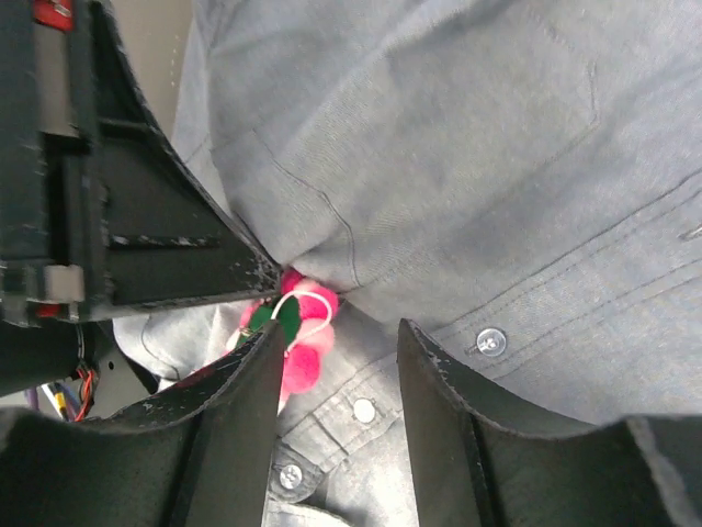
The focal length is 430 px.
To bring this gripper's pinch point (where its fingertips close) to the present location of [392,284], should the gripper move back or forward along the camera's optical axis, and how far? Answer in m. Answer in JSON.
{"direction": "forward", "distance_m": 0.041}

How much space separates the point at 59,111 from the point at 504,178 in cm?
15.1

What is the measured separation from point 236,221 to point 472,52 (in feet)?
0.405

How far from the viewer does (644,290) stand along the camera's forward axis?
15.4 centimetres

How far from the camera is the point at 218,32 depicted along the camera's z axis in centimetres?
21.2

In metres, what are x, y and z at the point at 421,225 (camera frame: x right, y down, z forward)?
(0.030, -0.018, 0.185)

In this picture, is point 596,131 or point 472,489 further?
point 596,131

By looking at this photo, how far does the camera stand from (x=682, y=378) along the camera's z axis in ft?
0.500

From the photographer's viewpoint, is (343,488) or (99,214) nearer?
(99,214)

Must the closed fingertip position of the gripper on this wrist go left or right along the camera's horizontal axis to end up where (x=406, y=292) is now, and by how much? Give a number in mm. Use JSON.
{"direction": "right", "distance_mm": 28}

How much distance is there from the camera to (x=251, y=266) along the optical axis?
0.600ft

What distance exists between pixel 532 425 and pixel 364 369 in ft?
0.475

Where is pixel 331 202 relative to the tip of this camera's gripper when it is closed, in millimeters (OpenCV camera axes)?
(-5, -48, 40)

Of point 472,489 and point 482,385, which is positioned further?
point 482,385

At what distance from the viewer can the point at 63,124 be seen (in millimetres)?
116

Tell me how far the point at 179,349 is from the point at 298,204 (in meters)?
0.128

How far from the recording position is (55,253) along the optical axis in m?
0.118

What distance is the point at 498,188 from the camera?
0.172 m

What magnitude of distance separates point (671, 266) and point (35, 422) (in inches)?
7.07

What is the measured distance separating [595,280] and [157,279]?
0.160 meters

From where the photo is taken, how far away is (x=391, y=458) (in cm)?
21.1

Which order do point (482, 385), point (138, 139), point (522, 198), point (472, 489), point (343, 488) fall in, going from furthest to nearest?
point (343, 488), point (522, 198), point (138, 139), point (482, 385), point (472, 489)

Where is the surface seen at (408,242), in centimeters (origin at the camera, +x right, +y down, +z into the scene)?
(2.5, -1.1, 18.6)

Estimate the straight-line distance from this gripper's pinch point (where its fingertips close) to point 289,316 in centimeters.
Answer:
4.5

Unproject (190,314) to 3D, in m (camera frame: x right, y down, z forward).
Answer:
(-0.092, 0.027, 0.246)

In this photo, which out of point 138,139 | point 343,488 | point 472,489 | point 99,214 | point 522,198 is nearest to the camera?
point 472,489

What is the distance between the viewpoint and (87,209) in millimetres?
124
